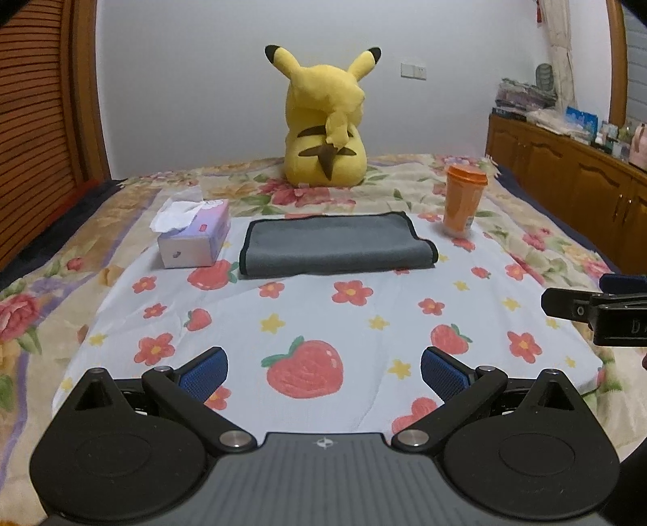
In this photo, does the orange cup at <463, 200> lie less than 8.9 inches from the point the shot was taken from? No
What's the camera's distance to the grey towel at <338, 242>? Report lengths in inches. 19.1 inches
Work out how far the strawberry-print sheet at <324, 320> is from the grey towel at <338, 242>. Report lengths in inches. 6.6 inches
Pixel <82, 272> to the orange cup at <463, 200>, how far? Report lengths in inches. 28.7 inches
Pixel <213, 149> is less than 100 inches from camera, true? Yes
